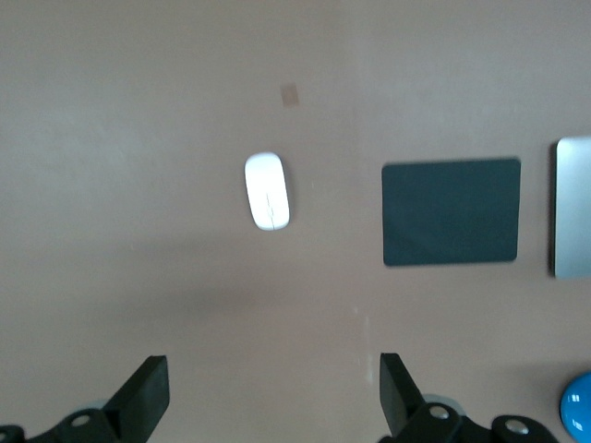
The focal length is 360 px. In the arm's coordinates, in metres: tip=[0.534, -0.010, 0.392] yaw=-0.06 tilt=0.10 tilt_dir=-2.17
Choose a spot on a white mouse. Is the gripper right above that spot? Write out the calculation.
White mouse: pixel (263, 168)
Where the gripper would land: (305, 219)
Gap right in the image ≈ -0.061 m
Gap up in the image ≈ 0.080 m
Image right, in the arm's axes = (cos(yaw), sin(yaw)) = (cos(-0.06), sin(-0.06)) = (0.998, -0.060)
Image up, in the arm's axes = (-sin(yaw), cos(yaw)) = (0.060, 0.998)
Move = gap right * image right + gap up * image up = -0.061 * (0.998, -0.060) + 0.080 * (0.060, 0.998) = (-0.056, 0.084) m
Target = tip + move = (0.534, -0.010) + (-0.056, 0.084) = (0.478, 0.074) m
Length of the move = sqrt((-0.056)^2 + 0.084^2) = 0.101 m
Lined up (within 0.02 m)? 0.101 >= 0.02, so no
